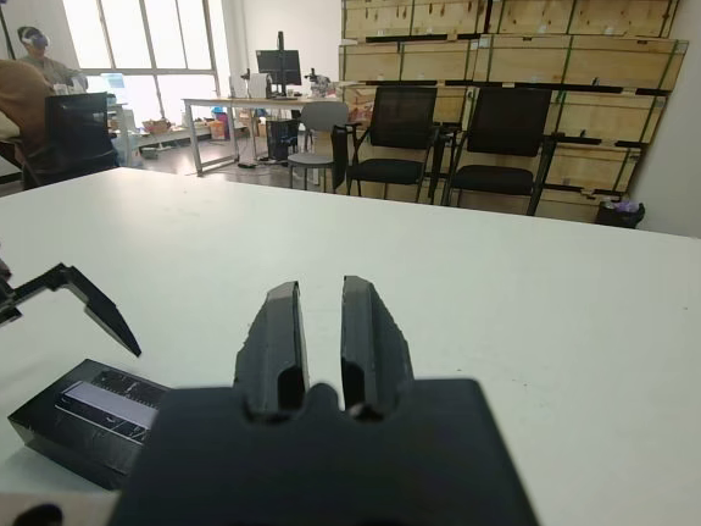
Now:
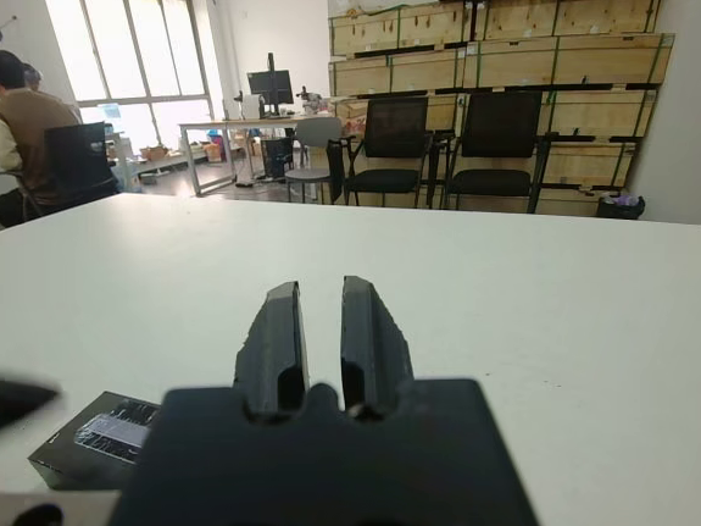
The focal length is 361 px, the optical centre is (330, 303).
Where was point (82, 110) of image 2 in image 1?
[87, 78]
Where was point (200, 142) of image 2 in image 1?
[204, 118]
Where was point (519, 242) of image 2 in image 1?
[510, 243]
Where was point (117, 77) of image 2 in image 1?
[123, 47]
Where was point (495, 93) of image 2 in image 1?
[505, 88]
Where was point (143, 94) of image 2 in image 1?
[148, 66]
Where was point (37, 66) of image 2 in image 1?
[44, 30]
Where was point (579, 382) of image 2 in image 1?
[548, 383]
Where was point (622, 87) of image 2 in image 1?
[632, 91]
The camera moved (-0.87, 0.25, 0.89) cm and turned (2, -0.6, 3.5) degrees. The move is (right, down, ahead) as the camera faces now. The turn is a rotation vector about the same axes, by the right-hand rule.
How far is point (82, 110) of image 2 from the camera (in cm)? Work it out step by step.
Same point in image 1: (87, 78)
Lens distortion: small
With the camera's turn undone = (87, 78) rotated by (-2, 0.6, -3.5) degrees = (85, 111)
Parallax in x = 85 - 82 = 3 px, too small to triangulate
Depth by eye ≈ 370.5 cm
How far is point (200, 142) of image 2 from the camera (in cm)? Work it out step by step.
Same point in image 1: (204, 118)
Lens distortion: small
With the camera's turn undone = (204, 118) rotated by (-2, 0.6, -3.5) degrees = (200, 142)
Parallax in x = 200 - 200 = 0 px, too small to triangulate
Depth by eye ≈ 461.5 cm
